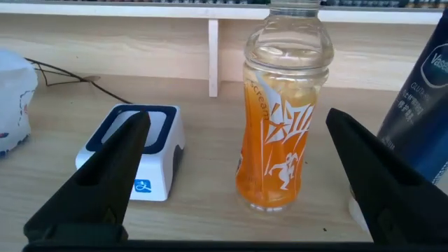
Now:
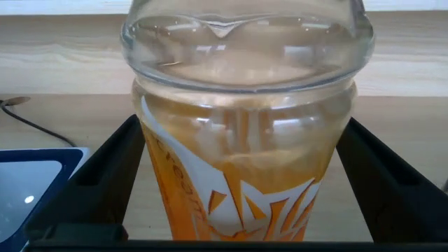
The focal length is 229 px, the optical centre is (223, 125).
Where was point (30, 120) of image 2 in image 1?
[109, 92]
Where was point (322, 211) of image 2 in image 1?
[321, 153]
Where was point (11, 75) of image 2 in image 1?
[87, 59]
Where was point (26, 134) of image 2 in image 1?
[112, 102]
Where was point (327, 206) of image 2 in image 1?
[325, 151]
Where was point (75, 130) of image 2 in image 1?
[146, 101]
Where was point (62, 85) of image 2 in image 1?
[125, 68]
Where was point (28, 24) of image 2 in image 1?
[106, 20]
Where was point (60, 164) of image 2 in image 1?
[165, 115]
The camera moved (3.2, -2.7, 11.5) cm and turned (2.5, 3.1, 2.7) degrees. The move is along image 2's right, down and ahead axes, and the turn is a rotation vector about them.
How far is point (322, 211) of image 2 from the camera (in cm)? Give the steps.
Same point in image 1: (321, 153)
Lens distortion: small
Without the rotation = (321, 153) rotated by (-2.5, -3.1, -2.7) degrees = (309, 158)
Disparity in y = 158 - 211 = -53 px
Pixels from centre = 158 - 125 = 33 px
Depth = (focal length * move down - pixels from centre * move ahead) / disparity = (229 * (-2.7) - 33 * 11.5) / (-53) = (-618.3 - 379.5) / (-53) = -997.8 / (-53) = 18.8 cm
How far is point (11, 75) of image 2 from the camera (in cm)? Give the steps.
Same point in image 1: (87, 59)
Lens distortion: small
Without the rotation = (87, 59) rotated by (-2.5, -3.1, -2.7) degrees = (68, 74)
Disparity in x = 68 - 11 = 57 px
Pixels from centre = 68 - 223 = -155 px
Depth = (focal length * move right - pixels from centre * move ahead) / disparity = (229 * 3.2 - (-155) * 11.5) / 57 = (732.8 - (-1782.5)) / 57 = 2515.3 / 57 = 44.1 cm
